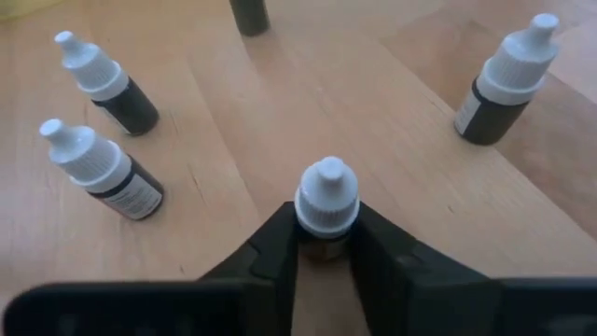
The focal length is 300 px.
Is the surface at (308, 159) nearer the camera than the surface at (106, 17), or is it the reverse? Answer in JSON. -> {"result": "surface at (308, 159)"}
If you measured from the camera, would the surface at (410, 197) or the surface at (450, 56) be closer? Answer in JSON. -> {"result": "surface at (410, 197)"}
Tell me the distance from the viewpoint to the surface at (107, 187). Answer in cm. Answer in JSON. -> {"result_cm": 9.2}
Say the depth of the surface at (220, 250). Answer in cm. Answer in JSON. -> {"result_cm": 10.2}
What's the range from the camera to the surface at (452, 192)? Answer in cm. Answer in JSON. -> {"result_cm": 10.3}
Taking depth into account, what's the distance between the surface at (106, 17) and the surface at (220, 250)? Answer in cm. Answer in JSON. -> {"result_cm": 16.9}
